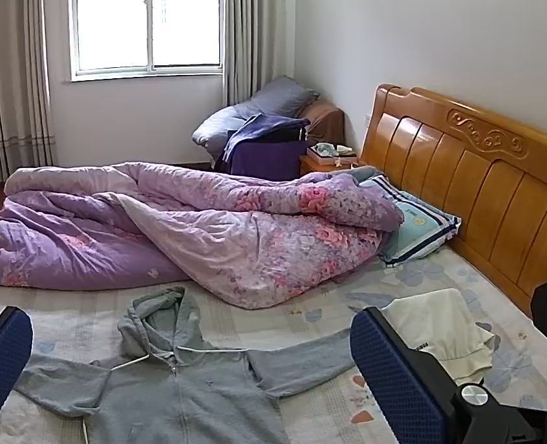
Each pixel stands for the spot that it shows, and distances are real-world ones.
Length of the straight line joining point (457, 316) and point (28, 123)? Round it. Roughly 137in.
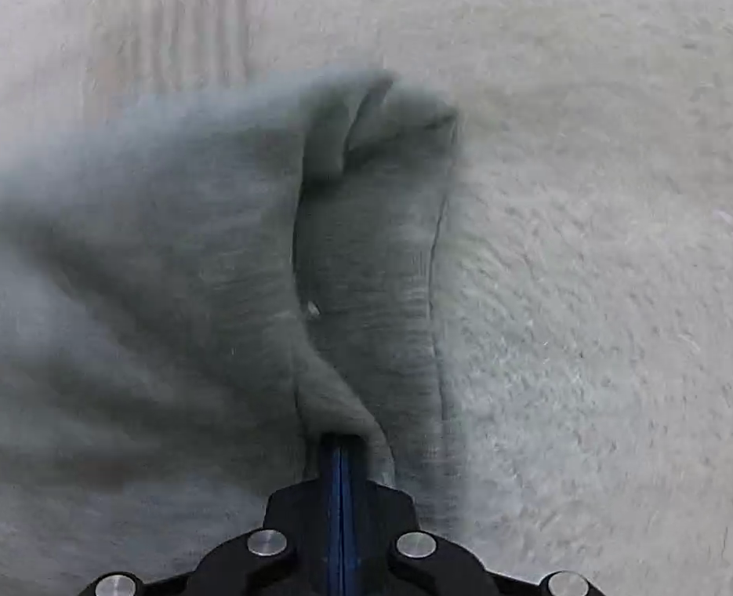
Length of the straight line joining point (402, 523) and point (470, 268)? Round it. Roughly 4in.
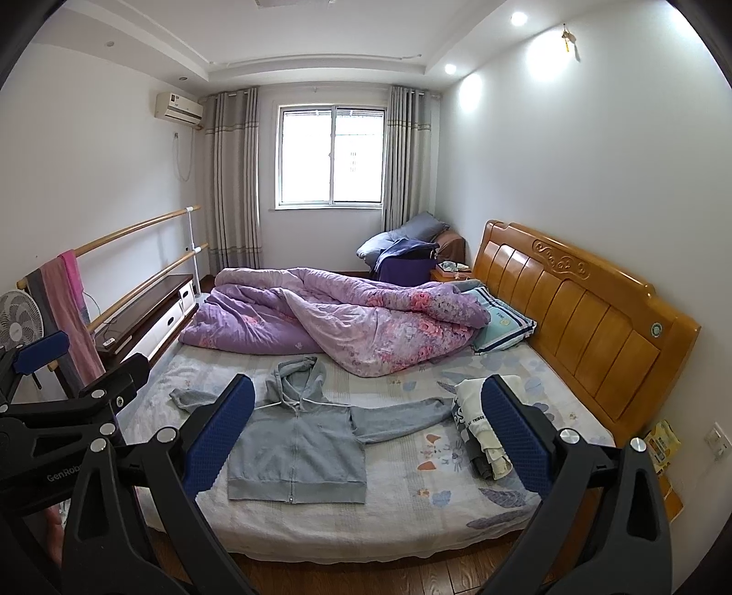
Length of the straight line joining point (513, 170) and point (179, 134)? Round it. Roughly 138in.
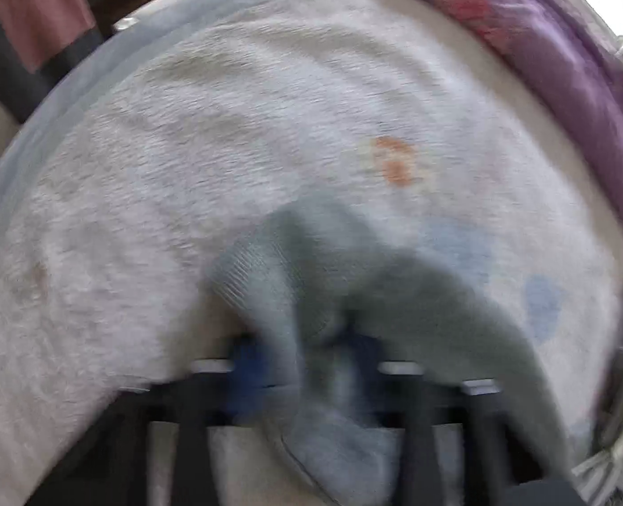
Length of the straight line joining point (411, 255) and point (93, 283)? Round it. Roughly 6in.
